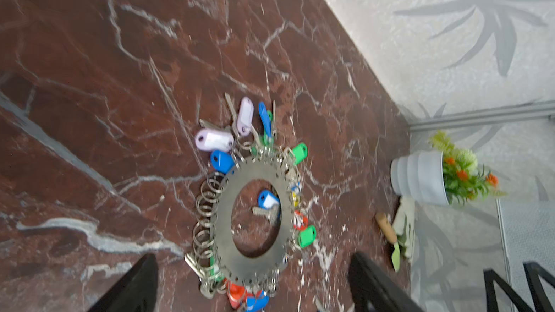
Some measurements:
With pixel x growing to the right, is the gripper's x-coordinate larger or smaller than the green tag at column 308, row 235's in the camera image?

Smaller.

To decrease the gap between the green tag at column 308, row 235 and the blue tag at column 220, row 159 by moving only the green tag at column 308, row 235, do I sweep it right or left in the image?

Left.

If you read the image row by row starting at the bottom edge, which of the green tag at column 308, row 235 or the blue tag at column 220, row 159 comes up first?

The green tag.

